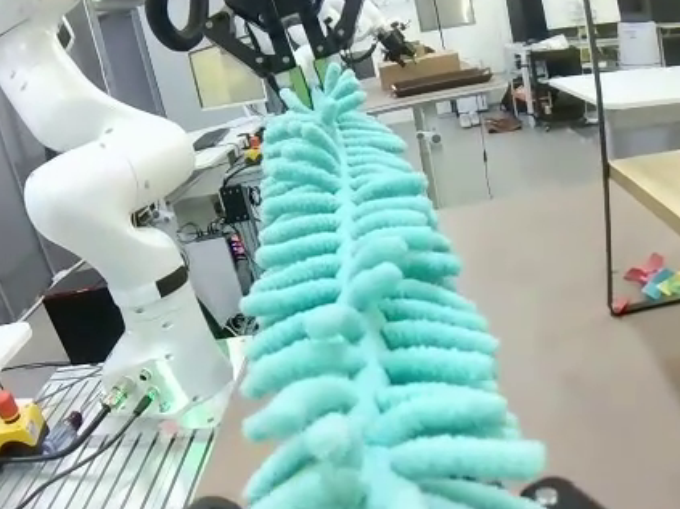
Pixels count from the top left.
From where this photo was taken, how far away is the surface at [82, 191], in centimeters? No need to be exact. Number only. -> 65
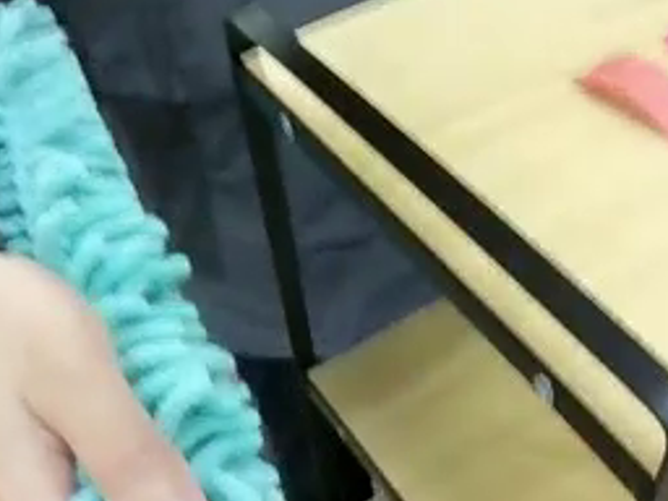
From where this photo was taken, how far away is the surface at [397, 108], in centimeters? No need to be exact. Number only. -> 29
